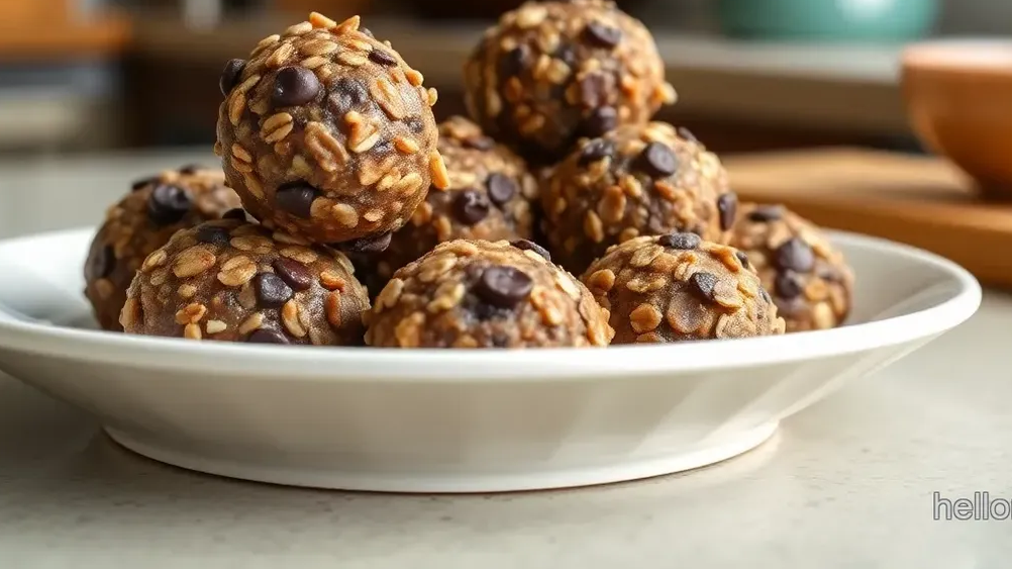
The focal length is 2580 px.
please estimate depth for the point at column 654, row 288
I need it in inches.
approx. 19.8 in
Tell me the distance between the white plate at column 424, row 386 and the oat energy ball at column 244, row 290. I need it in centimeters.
approx. 4.7 cm
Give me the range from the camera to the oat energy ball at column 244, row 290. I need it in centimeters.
approx. 49.8 cm
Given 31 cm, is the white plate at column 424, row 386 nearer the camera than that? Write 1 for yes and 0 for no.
0
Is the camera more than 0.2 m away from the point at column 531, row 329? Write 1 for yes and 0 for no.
1
